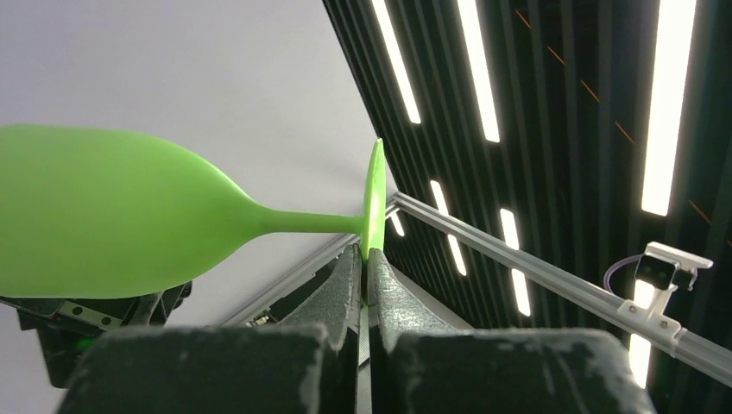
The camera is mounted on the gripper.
Prompt: How far are the bowl near column 112, row 220 and the spot at column 715, row 375 from each other? Reply in plain English.
Response: The estimated distance from the spot at column 715, row 375 to the bowl near column 112, row 220 is 2 ft.

Prompt: How far are the spot at column 539, row 34 and the spot at column 153, row 50 from each other? Reply in plain English.
Response: The estimated distance from the spot at column 153, row 50 to the spot at column 539, row 34 is 5 ft.

Prompt: How far are the spot at column 645, row 172 and the spot at column 615, row 20 from each other? Reply in plain English.
Response: The estimated distance from the spot at column 615, row 20 to the spot at column 645, row 172 is 2 ft.

Prompt: The spot at column 615, row 20 is how far from the camera? Reply in plain English.
Response: The spot at column 615, row 20 appears at a camera distance of 5 ft.

Prompt: depth of the spot at column 539, row 34
Reply in plain English.
Response: Measured from the camera, the spot at column 539, row 34 is 5 ft away.

Prompt: Give the depth of the spot at column 153, row 50 relative to the camera. Reply in plain English.
Response: The distance between the lens and the spot at column 153, row 50 is 2 ft.

Prompt: Looking at this photo, would you say the bowl near column 112, row 220 is nearer to the camera than the spot at column 401, row 178? (yes/no)
Response: Yes.

